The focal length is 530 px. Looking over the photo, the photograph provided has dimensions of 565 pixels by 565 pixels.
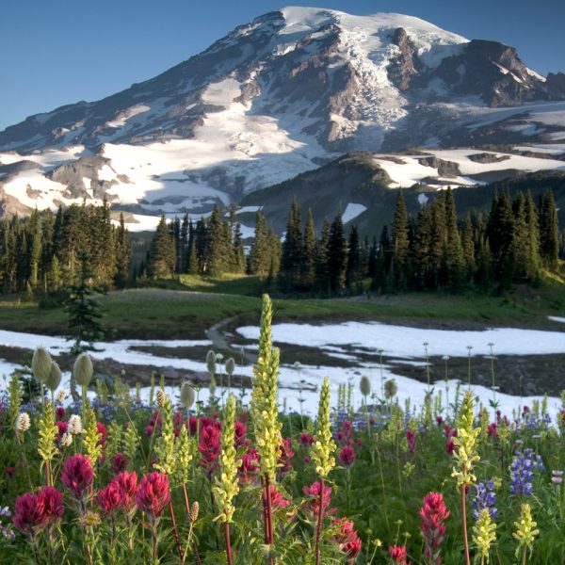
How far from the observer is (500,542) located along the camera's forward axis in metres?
4.29

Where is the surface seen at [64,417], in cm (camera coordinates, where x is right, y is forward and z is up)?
(-351, 851, -218)

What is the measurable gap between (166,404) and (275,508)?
0.72 meters

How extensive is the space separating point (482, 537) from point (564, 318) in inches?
2958

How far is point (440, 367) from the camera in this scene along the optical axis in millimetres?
33938

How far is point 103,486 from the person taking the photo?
4875mm

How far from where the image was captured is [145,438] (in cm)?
836

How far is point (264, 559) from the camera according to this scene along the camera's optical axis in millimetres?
2693

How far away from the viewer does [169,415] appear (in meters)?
2.61

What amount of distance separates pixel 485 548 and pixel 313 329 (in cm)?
4820

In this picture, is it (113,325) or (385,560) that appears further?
(113,325)

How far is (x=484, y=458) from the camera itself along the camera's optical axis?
6.57 meters

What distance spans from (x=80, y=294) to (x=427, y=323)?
4425 centimetres

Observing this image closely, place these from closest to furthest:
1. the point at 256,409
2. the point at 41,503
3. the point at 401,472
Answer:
the point at 256,409 → the point at 41,503 → the point at 401,472

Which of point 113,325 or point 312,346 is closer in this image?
point 312,346

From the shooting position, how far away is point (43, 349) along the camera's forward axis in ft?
14.6

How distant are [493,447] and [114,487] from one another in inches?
248

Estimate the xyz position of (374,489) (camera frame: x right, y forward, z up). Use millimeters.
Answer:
(1056, 6070, -2376)

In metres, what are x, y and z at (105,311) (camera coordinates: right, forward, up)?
(-19.43, 58.09, -3.16)

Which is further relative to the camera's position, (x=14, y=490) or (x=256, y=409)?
(x=14, y=490)

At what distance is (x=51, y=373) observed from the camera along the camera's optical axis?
4.41m

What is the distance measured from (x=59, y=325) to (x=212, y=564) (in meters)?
52.2

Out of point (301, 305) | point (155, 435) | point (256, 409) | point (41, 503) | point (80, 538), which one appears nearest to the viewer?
point (256, 409)
